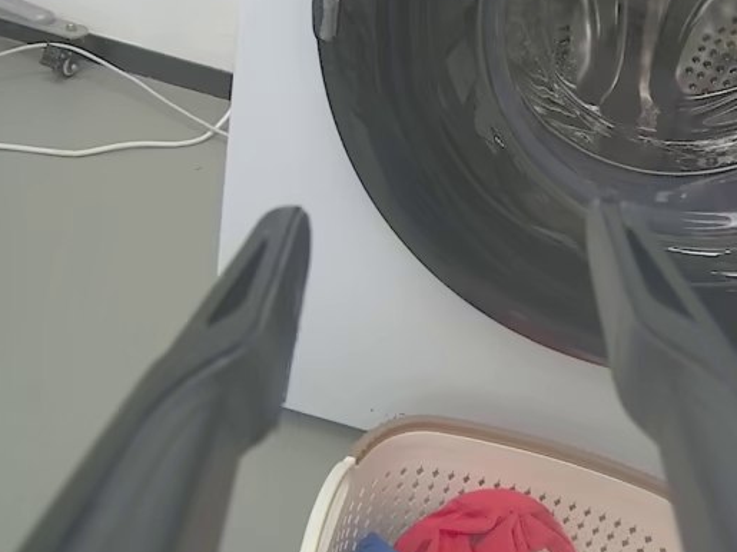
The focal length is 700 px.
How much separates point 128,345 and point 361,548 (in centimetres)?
34.4

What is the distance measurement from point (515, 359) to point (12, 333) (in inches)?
20.35

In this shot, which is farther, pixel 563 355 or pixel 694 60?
pixel 563 355

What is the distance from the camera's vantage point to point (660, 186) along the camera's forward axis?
0.501 m

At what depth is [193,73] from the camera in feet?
3.922

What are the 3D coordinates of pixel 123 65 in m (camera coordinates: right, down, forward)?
(-0.413, -0.358, 1.220)

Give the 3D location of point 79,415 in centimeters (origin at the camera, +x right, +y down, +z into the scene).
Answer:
(-26.5, 12.6, 72.0)

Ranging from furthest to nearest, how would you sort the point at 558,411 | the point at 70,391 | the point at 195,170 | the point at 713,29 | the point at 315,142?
the point at 195,170 → the point at 70,391 → the point at 558,411 → the point at 315,142 → the point at 713,29

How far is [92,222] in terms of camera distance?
0.929m

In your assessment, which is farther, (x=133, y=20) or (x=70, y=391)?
(x=133, y=20)

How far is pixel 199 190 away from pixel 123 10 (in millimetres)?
379

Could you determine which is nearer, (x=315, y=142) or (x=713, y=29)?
(x=713, y=29)

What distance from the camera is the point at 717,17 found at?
0.425 m

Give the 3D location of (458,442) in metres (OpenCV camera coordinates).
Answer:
(0.071, 0.131, 0.572)

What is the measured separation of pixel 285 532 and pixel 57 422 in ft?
0.779

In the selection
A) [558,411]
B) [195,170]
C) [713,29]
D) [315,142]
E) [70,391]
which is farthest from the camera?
[195,170]

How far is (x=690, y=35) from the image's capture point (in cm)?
43.8

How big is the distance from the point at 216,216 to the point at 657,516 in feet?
2.159

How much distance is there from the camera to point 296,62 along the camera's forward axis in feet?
1.569

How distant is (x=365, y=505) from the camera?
0.591 meters

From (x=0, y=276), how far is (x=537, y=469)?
2.032ft

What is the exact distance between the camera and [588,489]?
1.877ft

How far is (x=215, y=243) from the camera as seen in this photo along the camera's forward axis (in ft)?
3.055
